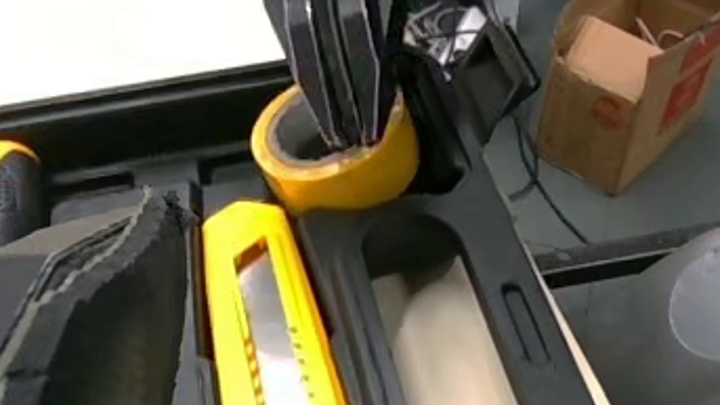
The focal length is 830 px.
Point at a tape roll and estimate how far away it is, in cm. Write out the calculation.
Position in the image: (357, 179)
Endpoints: (252, 151), (416, 151)
Size in pixels = 416 − 252 = 164 px
Actual size ≈ 4.5 cm
Depth = focal length × actual size / size in pixels = 830 × 4.5 / 164 = 22.8 cm
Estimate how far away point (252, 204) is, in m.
0.231
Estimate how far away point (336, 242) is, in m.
0.219
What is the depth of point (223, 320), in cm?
21.1
